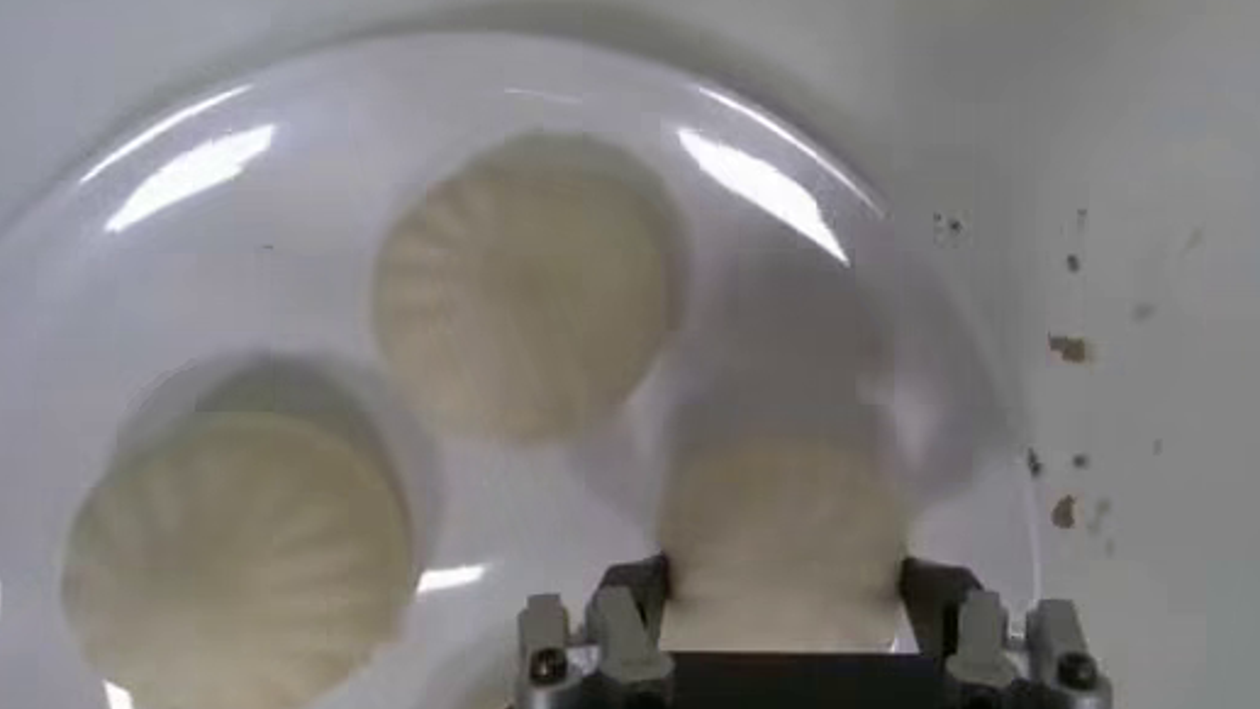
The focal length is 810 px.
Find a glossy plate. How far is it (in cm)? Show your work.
Position in the image: (166, 293)
Edges: (287, 65), (503, 676)
Span in pixels = √((503 - 287)² + (676 - 65)²) = 648 px
Physical span ≈ 18.1 cm
Depth = focal length × physical span / span in pixels = 810 × 18.1 / 648 = 22.6 cm
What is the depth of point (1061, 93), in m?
0.272
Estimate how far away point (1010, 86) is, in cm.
26.9
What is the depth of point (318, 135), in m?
0.221
